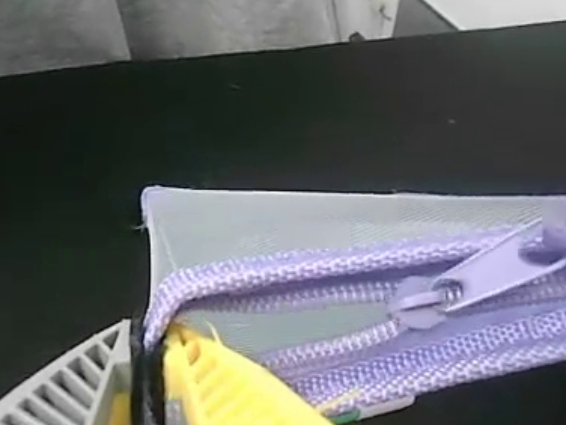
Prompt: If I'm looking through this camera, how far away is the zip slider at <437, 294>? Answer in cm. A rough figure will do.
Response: 16 cm

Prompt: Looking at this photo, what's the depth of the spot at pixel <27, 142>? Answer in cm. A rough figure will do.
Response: 40 cm

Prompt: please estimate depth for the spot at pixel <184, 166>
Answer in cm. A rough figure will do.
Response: 38 cm

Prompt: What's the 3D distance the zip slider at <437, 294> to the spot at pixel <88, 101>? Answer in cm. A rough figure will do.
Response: 33 cm

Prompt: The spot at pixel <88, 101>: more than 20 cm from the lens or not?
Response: yes

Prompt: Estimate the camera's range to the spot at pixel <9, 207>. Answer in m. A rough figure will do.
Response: 0.35 m

